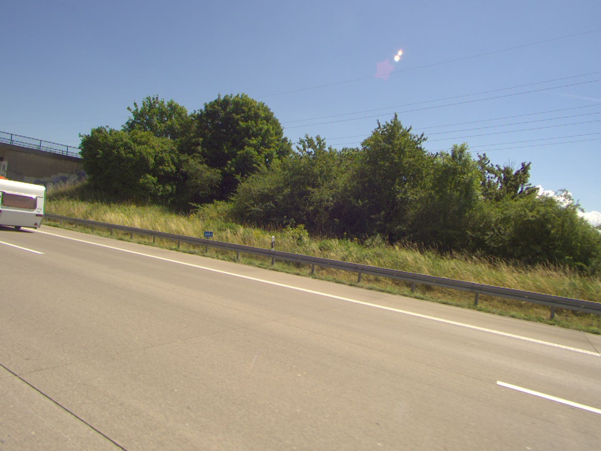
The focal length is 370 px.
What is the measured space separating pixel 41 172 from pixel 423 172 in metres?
38.6

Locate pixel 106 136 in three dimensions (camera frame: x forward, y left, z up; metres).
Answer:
(36.25, 18.75, 8.22)

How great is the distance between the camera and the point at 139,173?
121 feet

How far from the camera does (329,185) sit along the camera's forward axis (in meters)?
23.9

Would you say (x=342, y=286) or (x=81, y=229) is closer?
(x=342, y=286)

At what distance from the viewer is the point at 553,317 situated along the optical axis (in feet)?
34.0

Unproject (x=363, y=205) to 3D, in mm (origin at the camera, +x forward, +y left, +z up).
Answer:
(21781, -3673, 1145)

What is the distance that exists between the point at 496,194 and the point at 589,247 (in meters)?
7.64

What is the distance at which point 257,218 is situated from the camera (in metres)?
27.0

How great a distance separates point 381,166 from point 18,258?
18914 millimetres

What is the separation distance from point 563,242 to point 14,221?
79.9 ft

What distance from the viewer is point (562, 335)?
8.59 meters

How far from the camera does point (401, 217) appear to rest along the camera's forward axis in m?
21.7

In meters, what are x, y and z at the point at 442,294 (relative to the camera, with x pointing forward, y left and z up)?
(14.09, -5.45, -2.55)

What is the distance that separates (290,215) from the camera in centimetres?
2484

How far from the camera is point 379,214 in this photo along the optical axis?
23404 mm

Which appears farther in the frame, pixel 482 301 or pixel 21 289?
pixel 482 301

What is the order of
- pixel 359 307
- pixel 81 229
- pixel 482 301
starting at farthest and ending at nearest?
1. pixel 81 229
2. pixel 482 301
3. pixel 359 307

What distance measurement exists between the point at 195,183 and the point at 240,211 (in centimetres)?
1207

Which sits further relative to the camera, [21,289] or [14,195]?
[14,195]

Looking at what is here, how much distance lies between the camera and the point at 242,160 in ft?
133

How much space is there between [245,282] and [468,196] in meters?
14.2

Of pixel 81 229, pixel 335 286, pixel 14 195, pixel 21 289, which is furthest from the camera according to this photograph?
pixel 81 229
